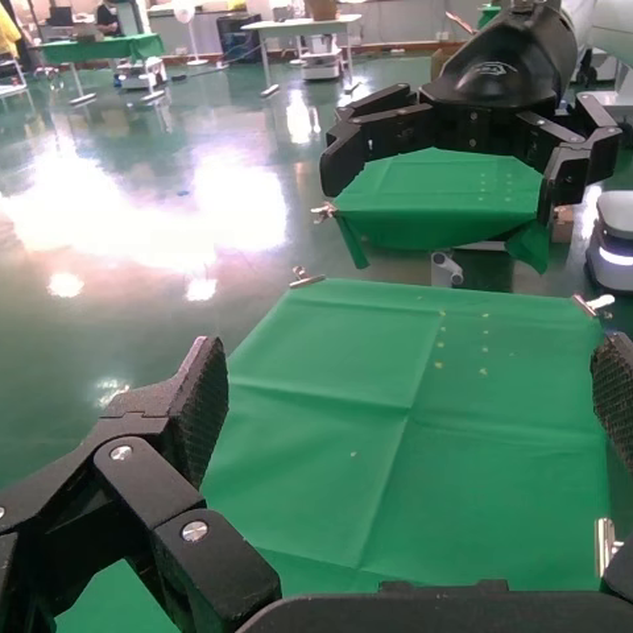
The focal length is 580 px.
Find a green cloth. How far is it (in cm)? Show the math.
Position in the image: (136, 46)
Edges: (44, 55), (162, 45)
Apparent size = √((162 - 44)² + (55 - 45)²) = 118 px
Real size ≈ 141.7 cm
Distance = focal length × real size / apparent size = 580 × 141.7 / 118 = 696.5 cm
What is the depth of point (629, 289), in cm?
239.5
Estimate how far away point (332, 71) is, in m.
6.987
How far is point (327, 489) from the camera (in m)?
0.719
